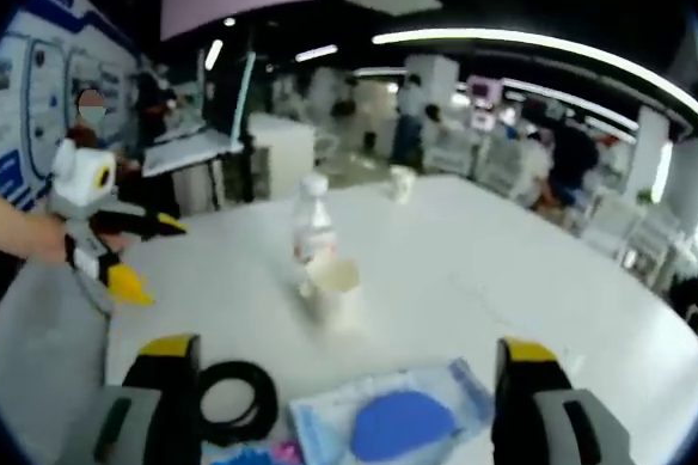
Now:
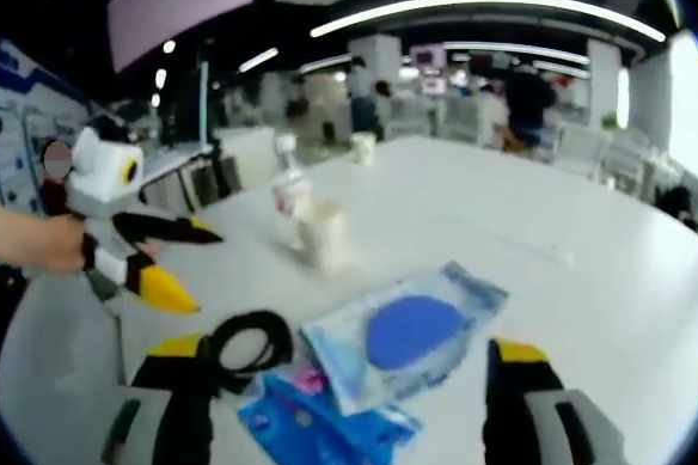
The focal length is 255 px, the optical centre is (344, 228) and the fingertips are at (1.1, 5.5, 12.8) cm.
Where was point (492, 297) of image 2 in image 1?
[487, 410]
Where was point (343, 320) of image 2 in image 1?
[335, 403]
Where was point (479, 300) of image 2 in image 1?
[475, 409]
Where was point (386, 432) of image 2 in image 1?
out of view
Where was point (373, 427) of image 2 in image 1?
out of view
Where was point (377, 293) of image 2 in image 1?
[377, 379]
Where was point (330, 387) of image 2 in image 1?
out of view
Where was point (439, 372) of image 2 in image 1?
out of view
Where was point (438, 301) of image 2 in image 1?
[434, 401]
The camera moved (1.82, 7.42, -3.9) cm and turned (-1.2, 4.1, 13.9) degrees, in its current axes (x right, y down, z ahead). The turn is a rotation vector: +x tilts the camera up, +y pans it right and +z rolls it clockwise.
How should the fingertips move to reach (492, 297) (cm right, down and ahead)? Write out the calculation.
Same point in image 1: (487, 410)
Lens distortion: too large to triangulate
Estimated depth ~ 24.6 cm
Right of the camera ~ 16.7 cm
Down from the camera ~ 7.9 cm
From the fingertips = (right, down, depth) - fingertips = (16.7, 7.9, 24.6) - (1.1, 5.5, 12.8) = (15.6, 2.4, 11.8) cm
Between the fingers? no
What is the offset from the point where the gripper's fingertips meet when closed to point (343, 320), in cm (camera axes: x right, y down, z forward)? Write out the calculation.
Same point in image 1: (335, 403)
Lens distortion: too large to triangulate
Estimated depth ~ 26.0 cm
Right of the camera ~ -0.1 cm
Down from the camera ~ 9.9 cm
From the fingertips = (right, down, depth) - fingertips = (-0.1, 9.9, 26.0) - (1.1, 5.5, 12.8) = (-1.2, 4.4, 13.2) cm
Between the fingers? no
